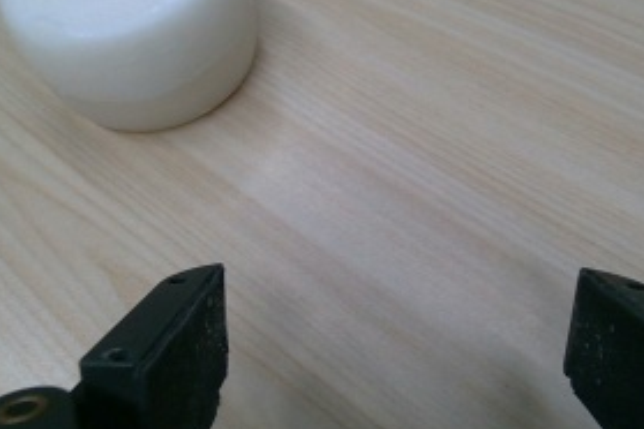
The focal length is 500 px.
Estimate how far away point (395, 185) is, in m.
0.137
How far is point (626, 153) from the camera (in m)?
0.138
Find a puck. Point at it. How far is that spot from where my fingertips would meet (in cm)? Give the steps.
Where the fingertips would meet: at (387, 287), depth ≈ 11.2 cm
Puck: at (130, 44), depth ≈ 12.1 cm
Ahead = object depth - fingertip depth = 12.1 - 11.2 = 0.9 cm
Right of the fingertips ≈ -6.1 cm
Down from the fingertips ≈ -5.8 cm
Straight-line distance = √(ahead² + right² + down²) = √(0.9² + (-6.1)² + (-5.8)²) = 8.5 cm
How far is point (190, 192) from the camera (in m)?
0.140
